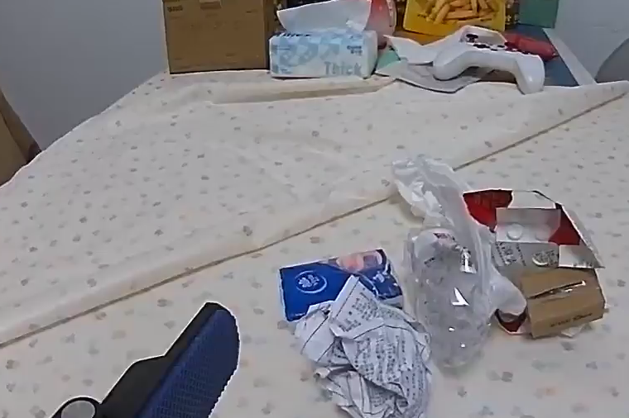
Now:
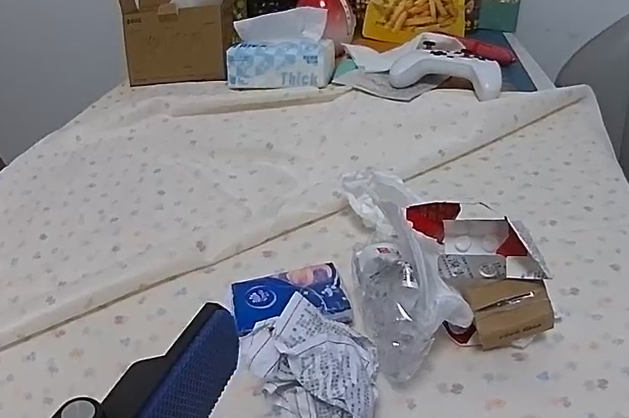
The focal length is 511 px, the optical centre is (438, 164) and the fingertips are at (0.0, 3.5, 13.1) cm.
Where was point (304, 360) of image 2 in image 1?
[359, 344]
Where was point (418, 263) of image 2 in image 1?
[476, 249]
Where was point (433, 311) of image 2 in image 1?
[489, 296]
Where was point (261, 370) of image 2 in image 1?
[316, 353]
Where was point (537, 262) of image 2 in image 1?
[590, 250]
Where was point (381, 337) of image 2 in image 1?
[433, 323]
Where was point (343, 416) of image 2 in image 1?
[397, 402]
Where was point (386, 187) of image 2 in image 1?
[437, 174]
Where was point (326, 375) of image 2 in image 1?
[381, 359]
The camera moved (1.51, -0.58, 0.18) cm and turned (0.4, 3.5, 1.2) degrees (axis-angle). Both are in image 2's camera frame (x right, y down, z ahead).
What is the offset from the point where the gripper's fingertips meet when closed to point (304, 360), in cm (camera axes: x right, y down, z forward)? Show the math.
In image 1: (359, 344)
Lens distortion: too large to triangulate
Depth: about 23.1 cm
Right of the camera: about -6.6 cm
Down from the camera: about 9.7 cm
From the fingertips = (right, down, depth) - fingertips = (-6.6, 9.7, 23.1) - (0.0, 3.5, 13.1) = (-6.6, 6.2, 10.0) cm
If I closed now, would that point be between the fingertips? no
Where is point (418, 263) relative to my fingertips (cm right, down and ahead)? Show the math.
In image 1: (476, 249)
Lens distortion: small
Corrected for the turn = (476, 249) rotated by (-0.4, -3.5, -1.2) degrees = (447, 252)
Disparity in x = 447 - 418 = 29 px
Pixels from centre = 447 - 438 = 9 px
Depth = (focal length * move right - pixels from centre * move ahead) / disparity = (511 * 1.51 - 9 * 0.18) / 29 = (771.61 - 1.62) / 29 = 769.99 / 29 = 26.6 cm
Right of the camera: about -1.0 cm
Down from the camera: about 5.3 cm
From the fingertips = (right, down, depth) - fingertips = (-1.0, 5.3, 26.6) - (0.0, 3.5, 13.1) = (-1.0, 1.8, 13.5) cm
If I closed now, would that point be between the fingertips? no
